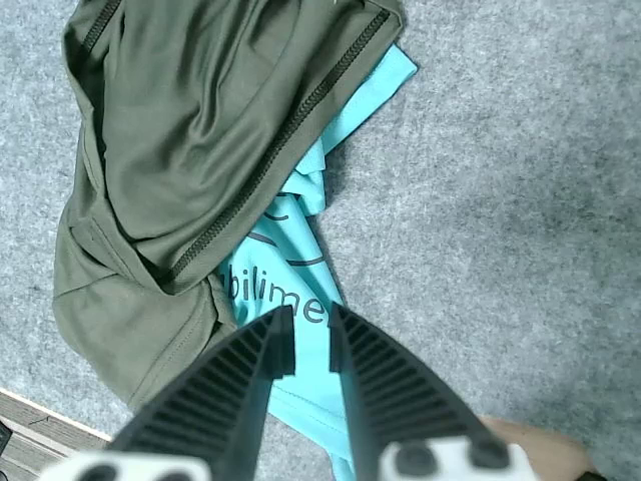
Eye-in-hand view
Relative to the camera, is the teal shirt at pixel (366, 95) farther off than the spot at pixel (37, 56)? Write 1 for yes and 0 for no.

0

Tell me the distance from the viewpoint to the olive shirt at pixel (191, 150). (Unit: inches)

9.3

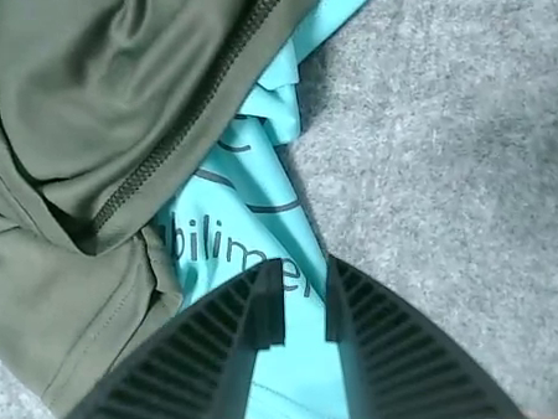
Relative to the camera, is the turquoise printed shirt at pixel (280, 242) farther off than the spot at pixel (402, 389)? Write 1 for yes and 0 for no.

1

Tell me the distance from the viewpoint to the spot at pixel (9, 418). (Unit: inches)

11.6

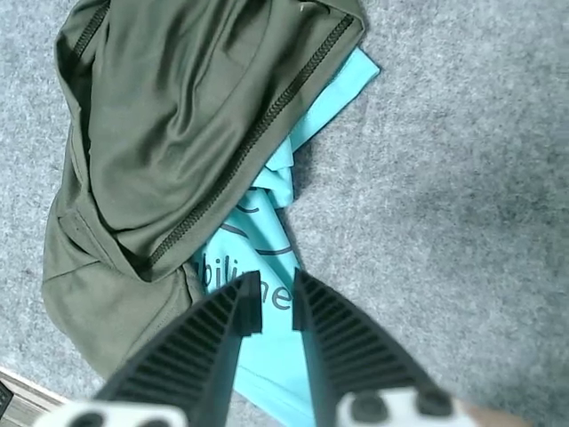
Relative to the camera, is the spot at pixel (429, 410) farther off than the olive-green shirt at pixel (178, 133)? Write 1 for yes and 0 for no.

0

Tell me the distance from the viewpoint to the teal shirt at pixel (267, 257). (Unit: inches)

9.5

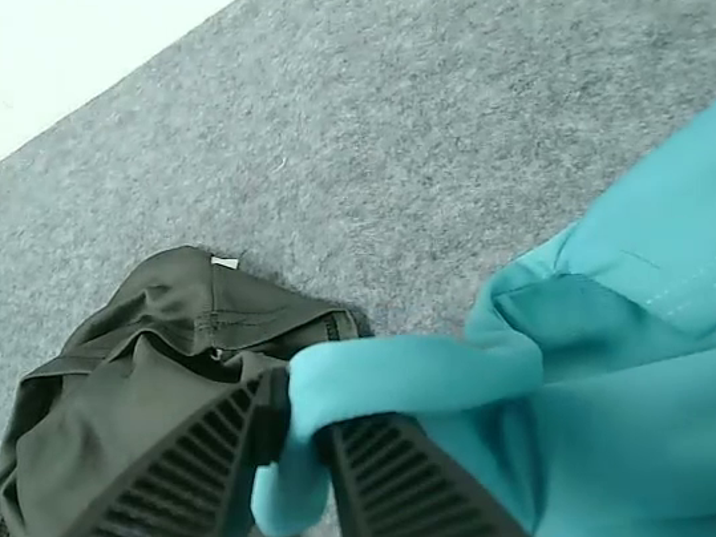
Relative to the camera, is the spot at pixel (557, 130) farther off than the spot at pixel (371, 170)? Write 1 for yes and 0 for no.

0

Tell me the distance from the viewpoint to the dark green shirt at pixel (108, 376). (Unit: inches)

10.3

